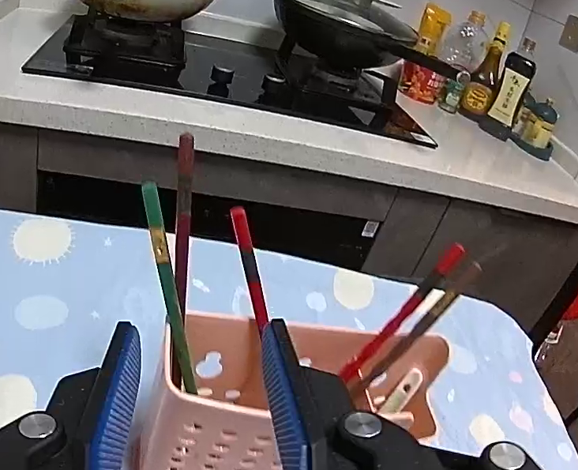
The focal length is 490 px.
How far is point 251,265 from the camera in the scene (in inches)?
10.08

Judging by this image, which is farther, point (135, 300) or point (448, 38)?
point (448, 38)

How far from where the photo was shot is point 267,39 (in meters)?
1.16

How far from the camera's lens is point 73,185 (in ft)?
2.28

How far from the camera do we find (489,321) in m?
0.60

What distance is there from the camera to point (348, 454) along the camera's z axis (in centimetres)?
7.8

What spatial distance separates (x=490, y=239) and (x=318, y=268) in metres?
0.57

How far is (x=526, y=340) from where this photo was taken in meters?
0.64

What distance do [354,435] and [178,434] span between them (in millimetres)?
183

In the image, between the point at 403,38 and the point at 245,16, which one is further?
the point at 245,16

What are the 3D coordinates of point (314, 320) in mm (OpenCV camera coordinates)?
(28, 88, 502)

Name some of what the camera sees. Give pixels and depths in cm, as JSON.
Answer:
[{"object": "blue dotted tablecloth", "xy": [9, 326], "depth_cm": 35.7}, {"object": "green chopstick", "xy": [163, 279], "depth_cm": 23.6}, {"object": "pink perforated basket", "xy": [223, 453], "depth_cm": 24.6}]

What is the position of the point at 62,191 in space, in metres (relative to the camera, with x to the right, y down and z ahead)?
(-0.351, -0.066, 0.699)

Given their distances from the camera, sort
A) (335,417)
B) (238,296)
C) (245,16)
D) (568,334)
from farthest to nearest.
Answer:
(568,334), (245,16), (238,296), (335,417)

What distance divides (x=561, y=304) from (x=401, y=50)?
852mm

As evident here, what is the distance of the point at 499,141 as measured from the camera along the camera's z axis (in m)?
1.14

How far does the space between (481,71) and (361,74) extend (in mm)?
398

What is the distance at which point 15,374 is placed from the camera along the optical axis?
1.062 ft
